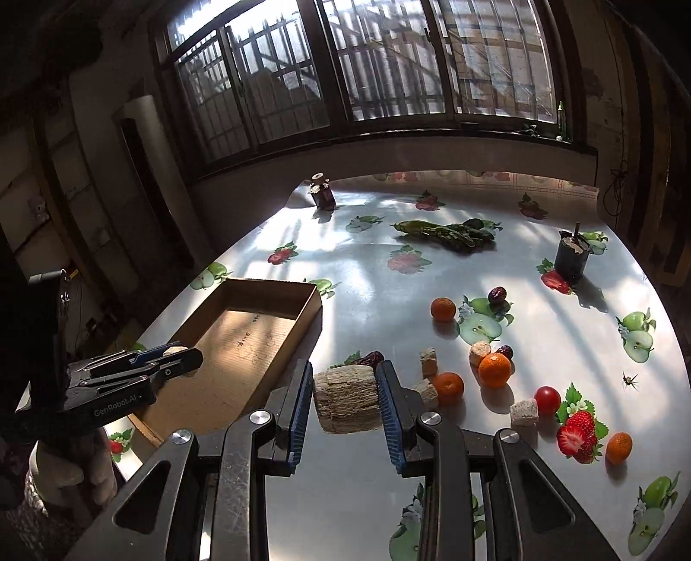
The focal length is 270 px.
Query: the depth at pixel (224,142)?
A: 170.3 centimeters
B: 95.7 centimeters
C: 53.8 centimeters
D: 303.0 centimeters
Result: A: 170.3 centimeters
Query: distance camera pixel (506,183)
A: 50.7 centimeters
B: 24.6 centimeters
Result: A: 50.7 centimeters
Query: Please report the distance between the lens and pixel (424,353).
A: 8.6 centimeters
B: 26.5 centimeters
C: 15.1 centimeters
D: 46.4 centimeters
Result: B: 26.5 centimeters
Query: Which sits further from the lens, pixel (339,111) or pixel (162,199)?
A: pixel (162,199)
B: pixel (339,111)
Result: A: pixel (162,199)
Query: Judging from the image, how far is pixel (424,353) from pixel (224,142)?
A: 692.5 centimeters
B: 1230.5 centimeters
C: 219.3 centimeters
D: 389.7 centimeters
Result: C: 219.3 centimeters
Query: How far is it from pixel (277,74) over to pixel (439,104)?
A: 141.0 centimeters
B: 47.4 centimeters
C: 68.1 centimeters
D: 98.0 centimeters
Result: D: 98.0 centimeters
Query: From the camera's point of view, is pixel (439,104) more than 240 centimeters away?
A: No
B: Yes
Result: A: No
